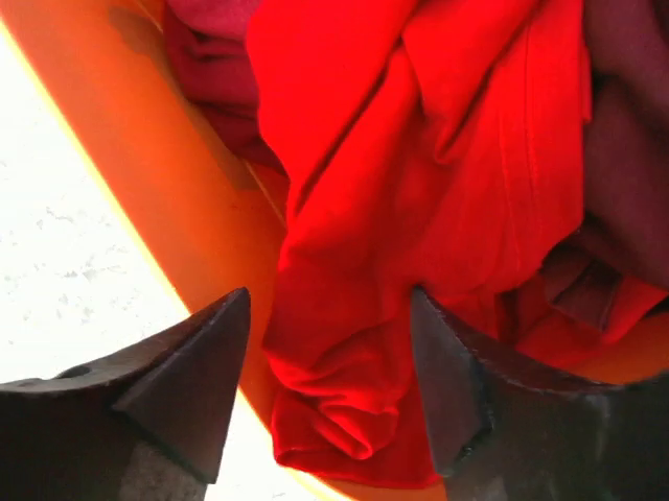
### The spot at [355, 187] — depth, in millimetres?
About 133 millimetres

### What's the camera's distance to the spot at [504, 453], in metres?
About 0.064 metres

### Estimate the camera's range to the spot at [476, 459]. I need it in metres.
About 0.077 metres

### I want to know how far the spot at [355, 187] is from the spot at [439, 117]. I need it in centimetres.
About 3.4 centimetres

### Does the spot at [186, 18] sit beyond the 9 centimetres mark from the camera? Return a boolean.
True

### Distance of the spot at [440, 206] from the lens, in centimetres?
About 13.7 centimetres

